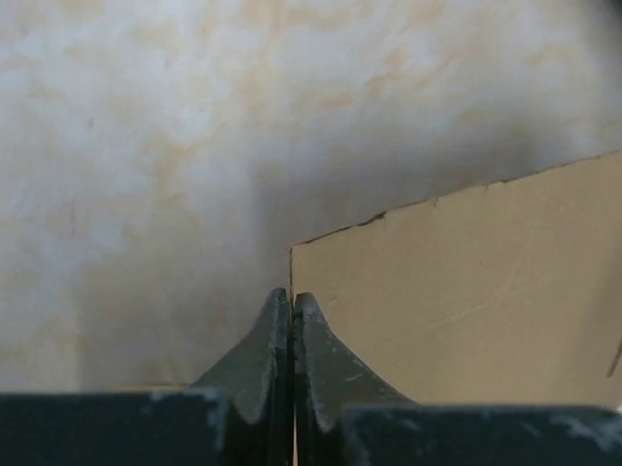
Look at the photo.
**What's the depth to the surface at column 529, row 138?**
15.3in

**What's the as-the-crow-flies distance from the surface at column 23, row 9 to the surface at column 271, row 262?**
7.8in

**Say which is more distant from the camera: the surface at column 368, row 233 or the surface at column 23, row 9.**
the surface at column 23, row 9

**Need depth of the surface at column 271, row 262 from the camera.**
12.2in

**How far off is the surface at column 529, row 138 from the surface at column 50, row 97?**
13.1in

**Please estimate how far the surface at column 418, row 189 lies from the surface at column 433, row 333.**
5.2in

